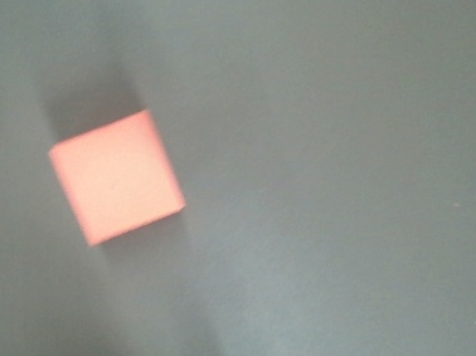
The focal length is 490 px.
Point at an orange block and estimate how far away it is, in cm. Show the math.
Pixel: (112, 169)
Opposite edges: (68, 197), (167, 158)
Apparent size = √((167 − 68)² + (197 − 158)²) = 106 px
Real size ≈ 6.2 cm
Distance from the camera = focal length × real size / apparent size = 490 × 6.2 / 106 = 28.7 cm
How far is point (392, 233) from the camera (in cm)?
36.6
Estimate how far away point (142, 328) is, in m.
0.367
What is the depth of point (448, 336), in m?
0.386
